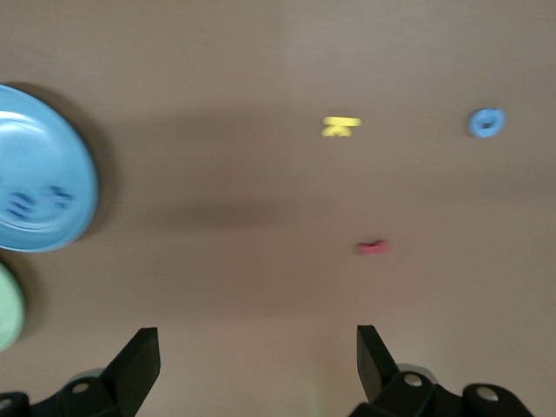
Prompt: If the two objects switched spots, which would shift right in the camera's view, the loose blue letter at [486, 122] or the red letter at [371, 248]?
Response: the red letter

Prompt: If the loose blue letter at [486, 122] stays put and the red letter at [371, 248] is nudged sideways toward it, is the red letter at [371, 248] nudged left or right?
Response: right

Prompt: If a scanner read this picture from top to bottom, which of the loose blue letter at [486, 122] or the red letter at [371, 248] would get scanned first?
Response: the loose blue letter

